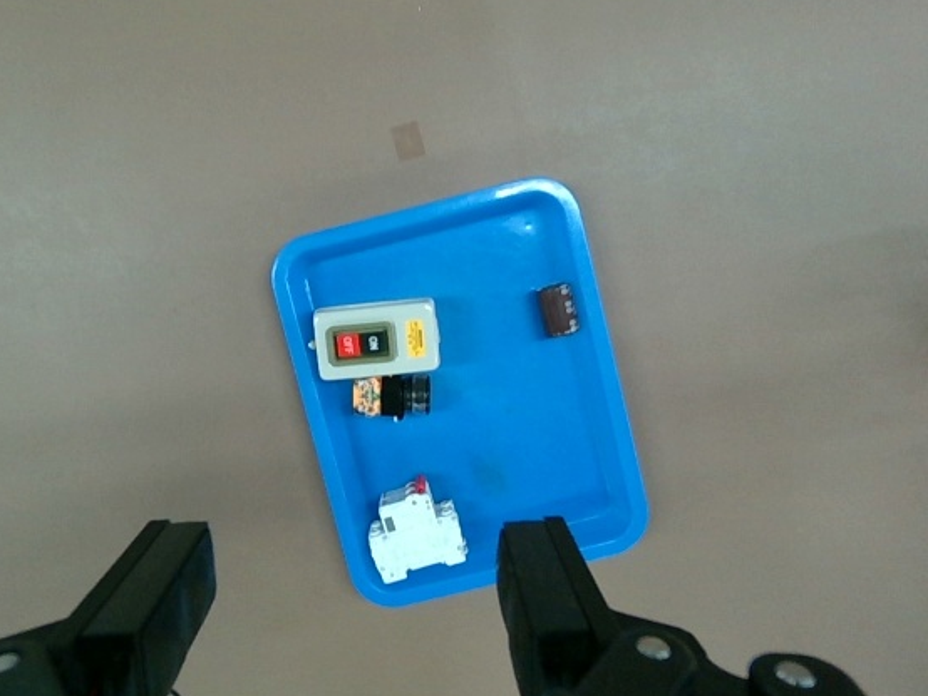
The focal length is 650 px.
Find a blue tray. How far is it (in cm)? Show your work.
Position in the image: (523, 437)
Edges: (312, 430), (611, 356)
Apparent size = √((611 - 312)² + (430 - 356)²) = 308 px
Actual size ≈ 26.0 cm
Depth = focal length · actual size / apparent size = 650 · 26.0 / 308 = 54.9 cm
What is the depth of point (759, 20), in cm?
54.9
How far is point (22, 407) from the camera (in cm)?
58.3
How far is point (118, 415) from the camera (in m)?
0.58
